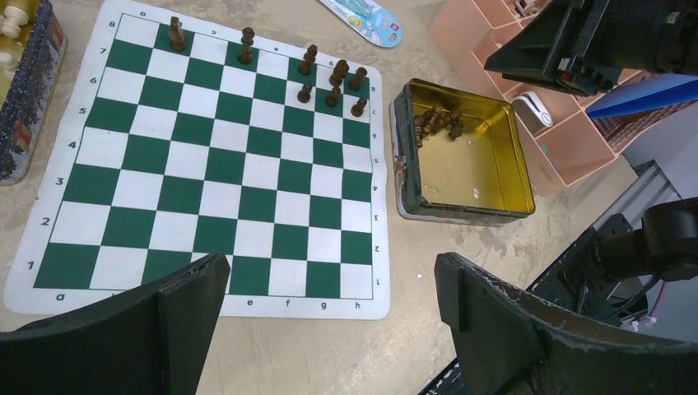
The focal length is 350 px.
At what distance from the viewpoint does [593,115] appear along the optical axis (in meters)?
0.581

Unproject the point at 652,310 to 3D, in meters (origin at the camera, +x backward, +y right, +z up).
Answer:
(-0.523, 0.446, -0.164)

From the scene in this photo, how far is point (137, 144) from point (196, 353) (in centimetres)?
29.8

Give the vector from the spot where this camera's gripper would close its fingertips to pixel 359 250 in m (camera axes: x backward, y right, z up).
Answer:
(-0.247, 0.013, -0.030)

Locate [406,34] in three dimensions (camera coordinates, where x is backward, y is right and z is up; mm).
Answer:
(-548, 81, 258)

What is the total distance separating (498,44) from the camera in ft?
1.746

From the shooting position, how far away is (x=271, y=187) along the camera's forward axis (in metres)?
0.381

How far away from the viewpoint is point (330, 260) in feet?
1.243

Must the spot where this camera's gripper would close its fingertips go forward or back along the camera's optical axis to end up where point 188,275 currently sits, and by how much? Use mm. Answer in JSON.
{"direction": "back", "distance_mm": 36}

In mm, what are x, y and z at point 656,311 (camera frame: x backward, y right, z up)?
(-526, 454, -166)

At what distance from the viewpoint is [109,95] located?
0.350 metres

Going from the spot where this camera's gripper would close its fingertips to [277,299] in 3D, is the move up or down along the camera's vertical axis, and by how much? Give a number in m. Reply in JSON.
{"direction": "down", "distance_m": 0.072}

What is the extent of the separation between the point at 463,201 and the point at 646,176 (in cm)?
44.9

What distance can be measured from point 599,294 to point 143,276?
0.573m

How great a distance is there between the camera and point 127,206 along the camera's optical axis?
323 mm

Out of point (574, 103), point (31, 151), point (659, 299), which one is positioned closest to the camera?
point (31, 151)

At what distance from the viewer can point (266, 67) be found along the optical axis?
0.430 m

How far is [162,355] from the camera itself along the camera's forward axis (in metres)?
0.096

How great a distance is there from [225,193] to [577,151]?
49.7cm

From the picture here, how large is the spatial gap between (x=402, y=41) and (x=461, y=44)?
90mm

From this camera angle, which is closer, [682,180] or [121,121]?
[121,121]

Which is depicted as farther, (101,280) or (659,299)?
(659,299)

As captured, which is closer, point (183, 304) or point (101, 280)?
point (183, 304)

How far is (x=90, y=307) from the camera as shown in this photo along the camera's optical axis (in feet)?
0.275

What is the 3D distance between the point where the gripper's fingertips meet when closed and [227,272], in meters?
0.046

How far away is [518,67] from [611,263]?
0.345 meters

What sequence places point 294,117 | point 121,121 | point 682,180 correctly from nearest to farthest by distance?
1. point 121,121
2. point 294,117
3. point 682,180
